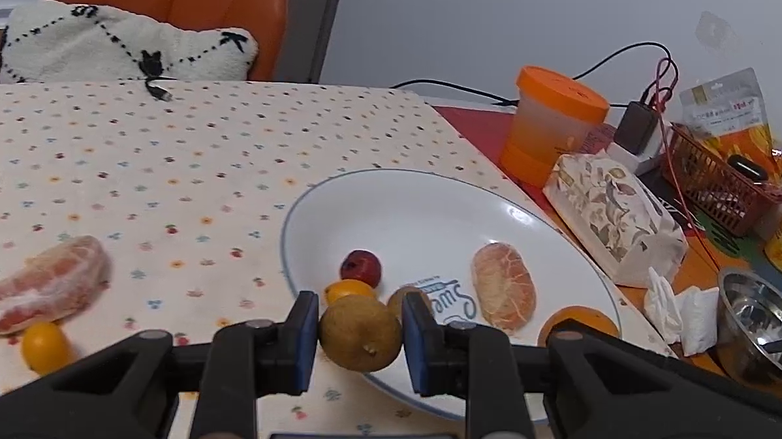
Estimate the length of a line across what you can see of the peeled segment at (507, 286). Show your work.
Actual size ≈ 3.5 cm
Edge pixels: (477, 296), (531, 279)
Apparent size = sqrt((531 - 477)^2 + (296 - 279)^2) = 57 px
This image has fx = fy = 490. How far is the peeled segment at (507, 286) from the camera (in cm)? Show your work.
Depth = focal length * actual size / apparent size = 490 * 3.5 / 57 = 30.1 cm
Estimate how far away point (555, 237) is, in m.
0.32
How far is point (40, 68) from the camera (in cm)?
64.4
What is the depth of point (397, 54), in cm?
145.3
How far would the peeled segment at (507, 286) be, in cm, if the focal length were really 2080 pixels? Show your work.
Depth = focal length * actual size / apparent size = 2080 * 3.5 / 57 = 127.7 cm
